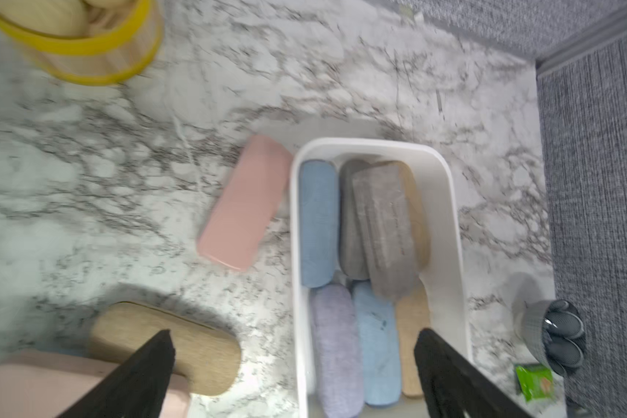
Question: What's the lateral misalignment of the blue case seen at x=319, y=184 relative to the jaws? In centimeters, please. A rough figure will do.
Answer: Roughly 4 cm right.

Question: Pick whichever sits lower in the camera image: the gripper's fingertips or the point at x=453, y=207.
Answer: The gripper's fingertips are lower in the camera image.

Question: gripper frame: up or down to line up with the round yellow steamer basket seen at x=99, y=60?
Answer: It's up in the gripper's frame.

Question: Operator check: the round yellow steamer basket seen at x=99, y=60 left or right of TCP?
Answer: Left!

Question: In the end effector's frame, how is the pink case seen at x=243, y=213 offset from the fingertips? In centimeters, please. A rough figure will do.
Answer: You'd move 5 cm left, 6 cm down and 20 cm forward.

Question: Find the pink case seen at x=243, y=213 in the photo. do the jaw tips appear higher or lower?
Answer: In the photo, the jaw tips appear lower than the pink case seen at x=243, y=213.

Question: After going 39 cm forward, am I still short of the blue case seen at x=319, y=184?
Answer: No.

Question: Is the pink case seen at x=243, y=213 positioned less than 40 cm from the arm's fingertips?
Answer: Yes.

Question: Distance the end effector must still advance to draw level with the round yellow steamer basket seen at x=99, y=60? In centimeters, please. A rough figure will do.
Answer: Close to 24 cm.

